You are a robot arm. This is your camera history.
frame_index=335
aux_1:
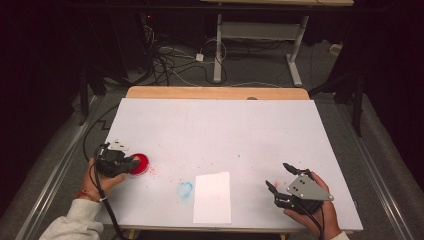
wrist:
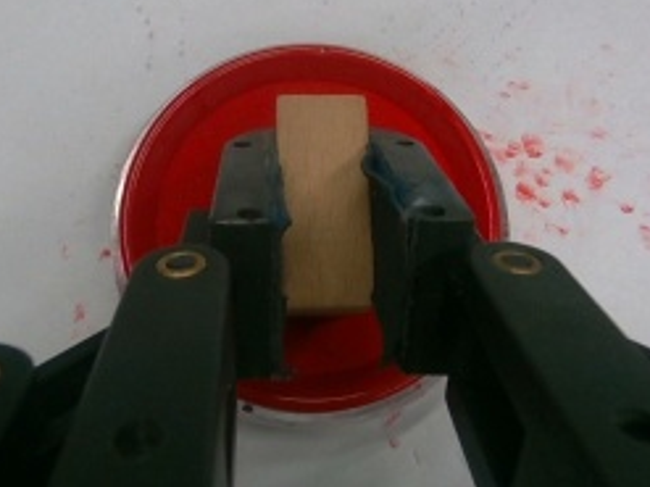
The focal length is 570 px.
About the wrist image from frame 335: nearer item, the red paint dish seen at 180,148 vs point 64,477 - Point 64,477
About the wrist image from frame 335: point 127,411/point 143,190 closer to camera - Point 127,411
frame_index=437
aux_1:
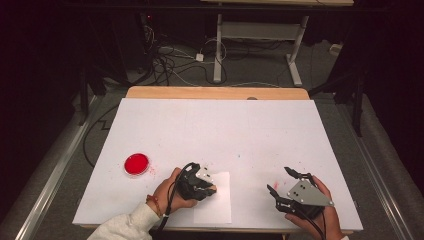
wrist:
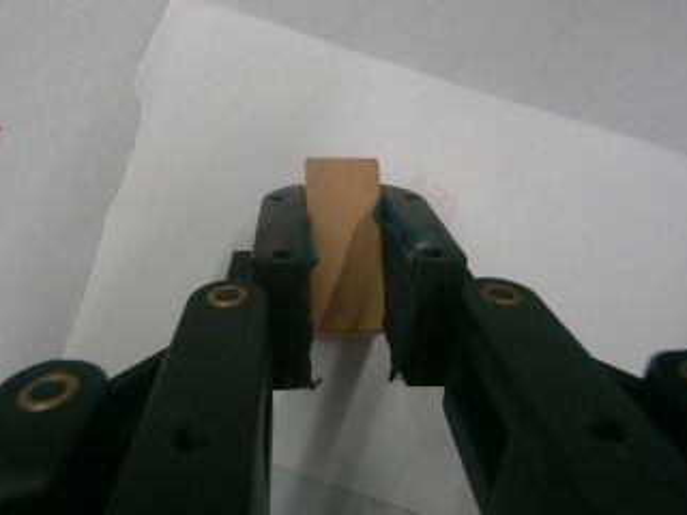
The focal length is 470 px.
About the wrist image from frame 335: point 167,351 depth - 6.2 centimeters
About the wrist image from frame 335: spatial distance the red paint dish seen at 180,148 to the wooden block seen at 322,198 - 3.7 centimeters
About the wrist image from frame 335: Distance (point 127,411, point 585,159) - 12.0 centimeters
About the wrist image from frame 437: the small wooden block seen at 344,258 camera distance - 9.9 centimeters
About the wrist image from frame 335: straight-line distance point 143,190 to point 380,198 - 5.0 centimeters
